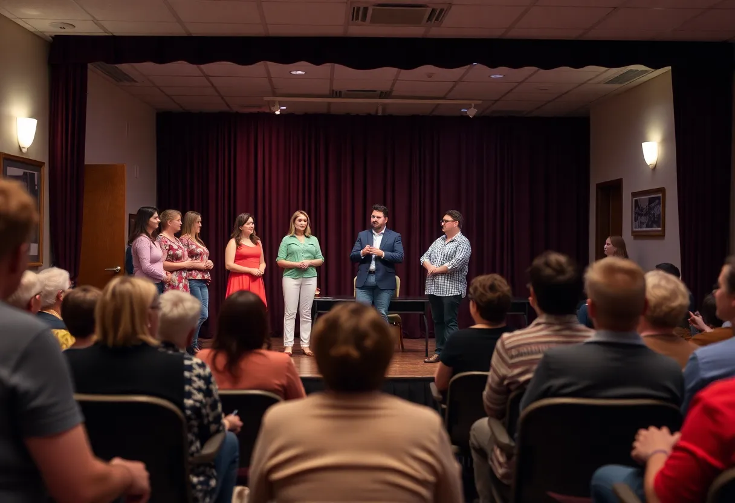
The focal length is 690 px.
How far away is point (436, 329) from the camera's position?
6.29m

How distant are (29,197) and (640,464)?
4.91 ft

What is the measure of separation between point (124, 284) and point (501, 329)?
5.41ft

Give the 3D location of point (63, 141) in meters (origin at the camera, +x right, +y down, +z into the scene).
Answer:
(-2.53, -0.92, 5.73)

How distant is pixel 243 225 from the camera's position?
651 centimetres

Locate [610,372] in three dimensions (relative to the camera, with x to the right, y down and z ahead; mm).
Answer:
(665, 329, 1879)

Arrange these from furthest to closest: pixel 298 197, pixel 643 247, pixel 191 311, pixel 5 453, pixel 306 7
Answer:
pixel 298 197 > pixel 643 247 > pixel 306 7 > pixel 191 311 > pixel 5 453

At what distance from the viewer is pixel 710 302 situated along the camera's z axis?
3.61 m

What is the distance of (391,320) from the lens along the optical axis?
7465mm

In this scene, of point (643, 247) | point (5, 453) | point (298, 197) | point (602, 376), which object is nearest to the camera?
point (5, 453)

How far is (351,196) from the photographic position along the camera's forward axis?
9.23 meters

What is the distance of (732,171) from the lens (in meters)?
5.87

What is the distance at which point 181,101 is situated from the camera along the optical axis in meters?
8.39

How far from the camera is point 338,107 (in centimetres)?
873

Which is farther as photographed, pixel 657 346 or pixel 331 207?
pixel 331 207

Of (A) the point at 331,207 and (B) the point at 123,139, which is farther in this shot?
(A) the point at 331,207

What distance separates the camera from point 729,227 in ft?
19.5

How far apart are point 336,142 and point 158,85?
8.35 feet

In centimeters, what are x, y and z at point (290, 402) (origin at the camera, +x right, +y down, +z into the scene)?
(-14, 28, 128)

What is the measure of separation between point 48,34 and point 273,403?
4.63m

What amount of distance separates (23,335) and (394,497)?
0.66 m

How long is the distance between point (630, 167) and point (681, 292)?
18.4 feet
